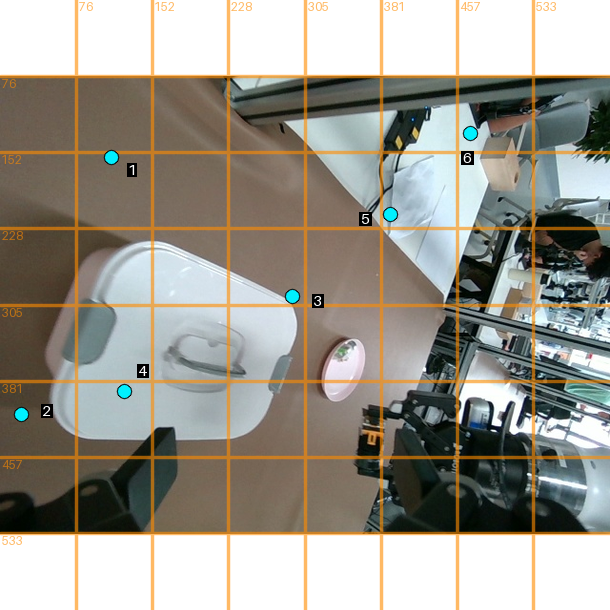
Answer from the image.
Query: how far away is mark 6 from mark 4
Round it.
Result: Around 143 cm.
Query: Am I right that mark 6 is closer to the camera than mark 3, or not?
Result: No.
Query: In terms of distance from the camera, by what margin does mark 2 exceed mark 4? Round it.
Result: Around 7 cm.
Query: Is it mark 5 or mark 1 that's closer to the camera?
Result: Mark 1.
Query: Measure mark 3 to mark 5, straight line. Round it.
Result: Around 42 cm.
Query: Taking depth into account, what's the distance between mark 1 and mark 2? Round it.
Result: Around 36 cm.
